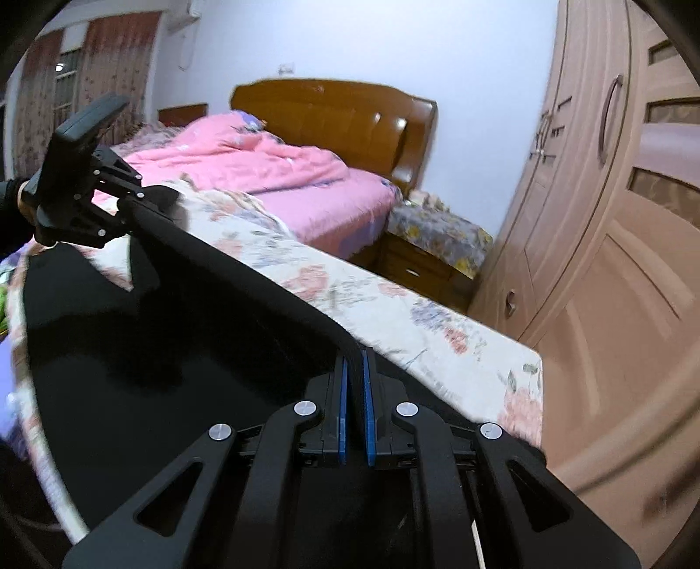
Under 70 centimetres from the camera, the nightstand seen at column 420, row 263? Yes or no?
no
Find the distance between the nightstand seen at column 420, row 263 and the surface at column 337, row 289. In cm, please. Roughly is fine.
115 centimetres
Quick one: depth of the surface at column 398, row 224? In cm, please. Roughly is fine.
140 centimetres
